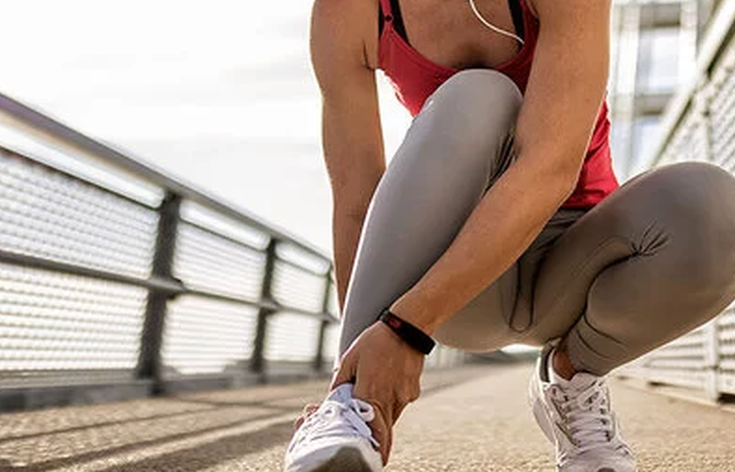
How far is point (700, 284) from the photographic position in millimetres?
1388

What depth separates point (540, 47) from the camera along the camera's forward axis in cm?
134

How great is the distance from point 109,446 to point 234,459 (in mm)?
348

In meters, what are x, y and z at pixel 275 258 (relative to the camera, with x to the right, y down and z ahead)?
(-0.54, 0.13, 6.22)

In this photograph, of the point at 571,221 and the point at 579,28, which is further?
the point at 571,221

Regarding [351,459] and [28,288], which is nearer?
[351,459]

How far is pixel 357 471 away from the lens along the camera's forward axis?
3.58ft

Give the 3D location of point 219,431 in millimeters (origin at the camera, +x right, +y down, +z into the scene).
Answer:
(-353, 475, 2566)

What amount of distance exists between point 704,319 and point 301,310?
543 centimetres

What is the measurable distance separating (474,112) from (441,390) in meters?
4.03

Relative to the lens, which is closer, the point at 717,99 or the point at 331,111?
the point at 331,111

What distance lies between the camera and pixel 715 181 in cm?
140

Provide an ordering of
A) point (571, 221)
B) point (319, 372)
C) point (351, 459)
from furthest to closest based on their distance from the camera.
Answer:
1. point (319, 372)
2. point (571, 221)
3. point (351, 459)

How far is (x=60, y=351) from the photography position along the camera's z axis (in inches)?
135

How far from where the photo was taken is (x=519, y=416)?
9.77 feet

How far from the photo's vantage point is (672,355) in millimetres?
4598

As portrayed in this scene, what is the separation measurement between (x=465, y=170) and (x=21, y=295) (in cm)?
214

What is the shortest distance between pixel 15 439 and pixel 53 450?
234 mm

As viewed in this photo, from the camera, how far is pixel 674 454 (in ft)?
6.05

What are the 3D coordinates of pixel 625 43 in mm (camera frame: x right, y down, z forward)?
(3030, -2260, 11537)

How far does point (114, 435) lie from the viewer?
2.43m

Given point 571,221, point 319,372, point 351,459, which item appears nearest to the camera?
point 351,459

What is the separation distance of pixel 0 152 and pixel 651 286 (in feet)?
6.91
